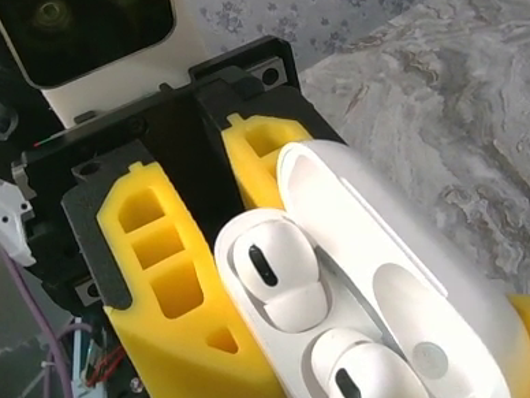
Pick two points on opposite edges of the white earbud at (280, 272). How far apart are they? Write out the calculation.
Real size ~ 2.0 cm
Edges: (253, 227), (313, 325)
Size in the image = sqrt((313 - 253)**2 + (325 - 227)**2) = 115 px
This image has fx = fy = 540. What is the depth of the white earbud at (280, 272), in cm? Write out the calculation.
Depth = focal length * real size / size in the image = 540 * 2.0 / 115 = 9.4 cm
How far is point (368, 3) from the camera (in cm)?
78.2
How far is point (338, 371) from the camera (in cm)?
8.0
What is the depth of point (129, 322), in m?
0.11
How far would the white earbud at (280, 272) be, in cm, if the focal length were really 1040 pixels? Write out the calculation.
Depth = focal length * real size / size in the image = 1040 * 2.0 / 115 = 18.1 cm
